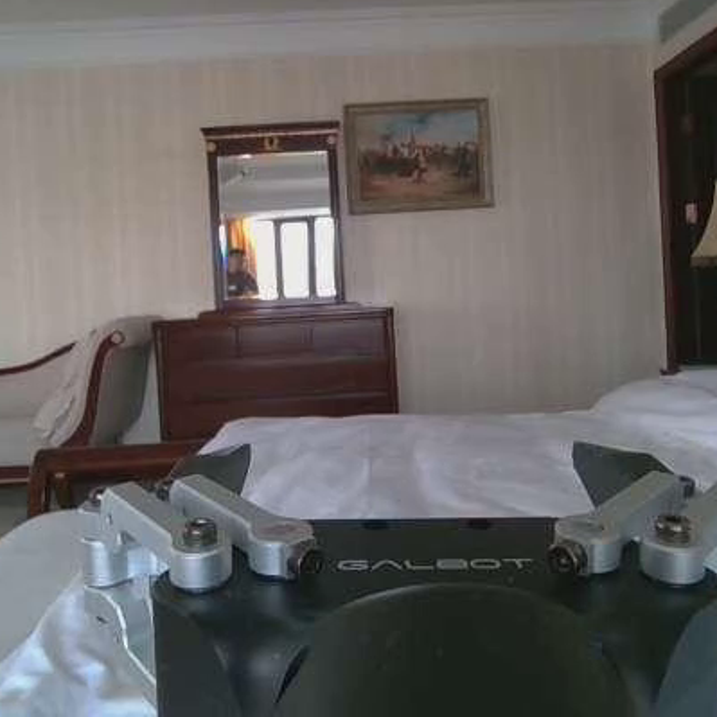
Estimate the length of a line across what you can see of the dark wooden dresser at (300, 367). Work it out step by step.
True size ≈ 112.9 cm
Edges: (159, 380), (394, 360)
Size in pixels = √((394 - 159)² + (380 - 360)²) = 236 px
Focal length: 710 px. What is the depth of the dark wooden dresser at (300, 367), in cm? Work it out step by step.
Depth = focal length · true size / size in pixels = 710 · 112.9 / 236 = 339.7 cm
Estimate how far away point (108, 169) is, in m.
3.83
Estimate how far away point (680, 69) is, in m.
3.62
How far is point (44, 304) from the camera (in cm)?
381.7
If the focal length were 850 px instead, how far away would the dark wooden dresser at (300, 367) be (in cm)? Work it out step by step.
Depth = focal length · true size / size in pixels = 850 · 112.9 / 236 = 406.6 cm
